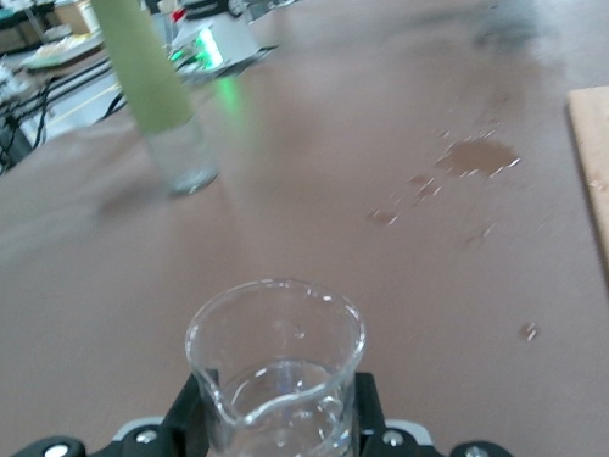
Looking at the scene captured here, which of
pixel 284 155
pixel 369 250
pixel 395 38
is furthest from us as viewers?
pixel 395 38

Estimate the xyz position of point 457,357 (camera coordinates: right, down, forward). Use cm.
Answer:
(9.6, 8.1, 29.4)

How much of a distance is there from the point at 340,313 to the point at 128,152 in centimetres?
64.2

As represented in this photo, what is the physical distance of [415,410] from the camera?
273 millimetres

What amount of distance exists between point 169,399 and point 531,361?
0.239m

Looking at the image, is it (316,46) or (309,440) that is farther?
(316,46)

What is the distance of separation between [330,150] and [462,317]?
0.320m

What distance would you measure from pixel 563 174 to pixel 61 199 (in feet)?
2.109

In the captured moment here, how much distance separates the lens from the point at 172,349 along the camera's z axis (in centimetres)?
36.9

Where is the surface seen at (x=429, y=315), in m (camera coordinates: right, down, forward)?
(0.088, 0.061, 0.330)

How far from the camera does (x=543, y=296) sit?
0.315 meters

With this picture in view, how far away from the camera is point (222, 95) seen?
909mm

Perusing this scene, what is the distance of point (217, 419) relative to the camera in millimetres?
158

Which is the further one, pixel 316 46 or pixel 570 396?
pixel 316 46

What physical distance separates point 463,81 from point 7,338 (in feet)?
2.058

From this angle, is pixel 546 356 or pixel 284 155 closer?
pixel 546 356

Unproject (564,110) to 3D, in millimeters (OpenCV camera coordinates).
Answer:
(292, -133, 517)

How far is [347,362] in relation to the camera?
0.193m

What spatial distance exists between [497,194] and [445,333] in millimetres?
170

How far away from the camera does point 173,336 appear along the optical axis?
0.381 meters

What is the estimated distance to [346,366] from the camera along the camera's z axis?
0.188 m

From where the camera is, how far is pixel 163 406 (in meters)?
0.325

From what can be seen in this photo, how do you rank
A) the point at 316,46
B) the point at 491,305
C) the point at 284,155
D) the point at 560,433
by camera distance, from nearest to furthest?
the point at 560,433 < the point at 491,305 < the point at 284,155 < the point at 316,46
